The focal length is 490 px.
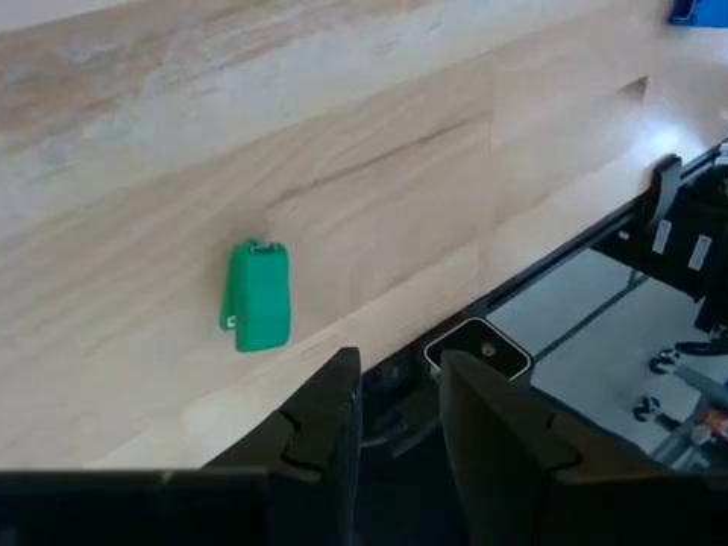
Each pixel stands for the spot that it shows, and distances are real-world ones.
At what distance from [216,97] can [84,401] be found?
0.12 meters

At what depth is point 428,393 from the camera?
0.25 metres

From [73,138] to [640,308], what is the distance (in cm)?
346.7

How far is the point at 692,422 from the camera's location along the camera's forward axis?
3631mm

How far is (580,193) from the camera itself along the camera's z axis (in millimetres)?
306

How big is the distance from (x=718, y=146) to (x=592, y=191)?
17.5 centimetres

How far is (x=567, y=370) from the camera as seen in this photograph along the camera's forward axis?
2.87 m

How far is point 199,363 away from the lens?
7.60 inches

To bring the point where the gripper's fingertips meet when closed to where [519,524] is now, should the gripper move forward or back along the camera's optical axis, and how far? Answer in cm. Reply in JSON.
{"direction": "back", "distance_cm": 4.3}

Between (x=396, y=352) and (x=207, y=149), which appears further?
(x=396, y=352)

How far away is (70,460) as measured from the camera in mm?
178

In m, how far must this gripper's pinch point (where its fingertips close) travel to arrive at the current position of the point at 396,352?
0.16

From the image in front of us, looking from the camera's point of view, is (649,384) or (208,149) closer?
(208,149)

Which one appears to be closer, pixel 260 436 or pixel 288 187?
pixel 260 436

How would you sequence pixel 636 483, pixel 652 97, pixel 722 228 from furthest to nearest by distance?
pixel 722 228 → pixel 652 97 → pixel 636 483

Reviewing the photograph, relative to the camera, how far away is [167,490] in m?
0.04

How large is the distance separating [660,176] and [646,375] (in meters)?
4.04

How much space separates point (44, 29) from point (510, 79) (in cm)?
18.1

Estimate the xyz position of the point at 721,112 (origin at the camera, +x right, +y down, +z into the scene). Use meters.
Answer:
(0.269, -0.121, 0.375)

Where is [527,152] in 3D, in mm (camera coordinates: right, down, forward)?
(84, -62, 256)

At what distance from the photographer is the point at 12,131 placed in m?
0.12

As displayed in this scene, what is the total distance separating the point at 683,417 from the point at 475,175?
4.37 m

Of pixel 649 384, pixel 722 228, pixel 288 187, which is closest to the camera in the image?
pixel 288 187

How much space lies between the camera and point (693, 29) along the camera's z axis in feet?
0.97

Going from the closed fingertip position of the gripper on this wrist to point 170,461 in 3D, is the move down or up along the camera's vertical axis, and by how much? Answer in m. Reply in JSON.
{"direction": "down", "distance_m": 0.061}

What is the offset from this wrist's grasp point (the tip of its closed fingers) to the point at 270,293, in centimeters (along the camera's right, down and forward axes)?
(-4.0, -1.3, 6.3)

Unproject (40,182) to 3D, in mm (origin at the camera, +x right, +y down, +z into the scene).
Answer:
(-90, -25, 132)
